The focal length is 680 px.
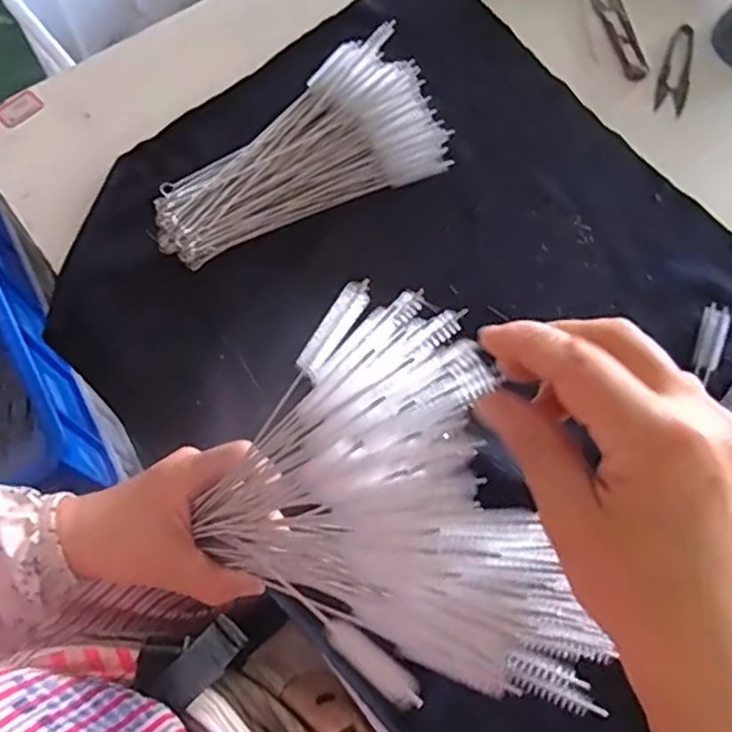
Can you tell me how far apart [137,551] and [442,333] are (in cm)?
20.5

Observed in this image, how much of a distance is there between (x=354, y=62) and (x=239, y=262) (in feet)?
0.615

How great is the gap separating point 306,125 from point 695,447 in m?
0.418

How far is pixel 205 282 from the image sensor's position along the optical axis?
511 mm

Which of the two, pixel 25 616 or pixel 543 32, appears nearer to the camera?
pixel 25 616

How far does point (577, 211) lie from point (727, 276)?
12.6cm

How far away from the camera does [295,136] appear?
1.718 ft

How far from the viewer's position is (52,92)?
0.557 metres

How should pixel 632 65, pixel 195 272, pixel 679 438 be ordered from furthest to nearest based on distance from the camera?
pixel 632 65
pixel 195 272
pixel 679 438

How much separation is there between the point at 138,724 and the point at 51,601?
0.083 m

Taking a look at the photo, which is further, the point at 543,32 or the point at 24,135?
the point at 543,32

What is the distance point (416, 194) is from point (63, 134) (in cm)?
29.7

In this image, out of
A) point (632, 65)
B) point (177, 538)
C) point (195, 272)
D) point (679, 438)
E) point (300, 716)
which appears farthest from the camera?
point (632, 65)

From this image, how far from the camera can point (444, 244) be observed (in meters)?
0.531

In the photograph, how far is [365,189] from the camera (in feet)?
1.747

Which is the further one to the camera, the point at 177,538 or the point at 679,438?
the point at 177,538

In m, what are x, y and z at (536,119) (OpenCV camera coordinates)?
(0.147, -0.214, 0.585)

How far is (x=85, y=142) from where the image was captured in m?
0.554

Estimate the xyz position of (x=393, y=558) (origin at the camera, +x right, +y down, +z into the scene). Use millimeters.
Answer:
(13, 89, 319)

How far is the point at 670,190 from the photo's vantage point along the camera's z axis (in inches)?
22.54

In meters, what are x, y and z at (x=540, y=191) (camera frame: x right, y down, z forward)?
(0.144, -0.145, 0.564)

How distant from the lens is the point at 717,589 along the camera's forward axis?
0.635ft

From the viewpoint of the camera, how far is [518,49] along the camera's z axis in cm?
60.6
